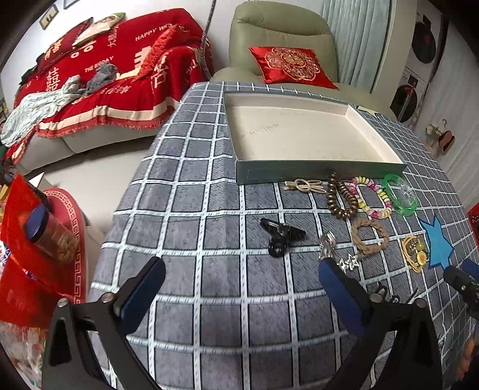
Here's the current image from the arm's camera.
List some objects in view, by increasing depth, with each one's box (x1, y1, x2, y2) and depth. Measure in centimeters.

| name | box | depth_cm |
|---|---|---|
| black hair clip | [260, 218, 306, 258] | 15.4 |
| braided tan hair tie | [351, 219, 389, 256] | 15.6 |
| silver star hair clip | [319, 231, 360, 273] | 16.3 |
| colorful bead bracelet | [348, 176, 392, 219] | 18.3 |
| brown bead bracelet | [327, 173, 358, 220] | 19.1 |
| beige hair clip | [283, 178, 326, 194] | 20.6 |
| shallow open box | [225, 93, 407, 184] | 26.1 |
| red cushion | [249, 47, 339, 89] | 73.7 |

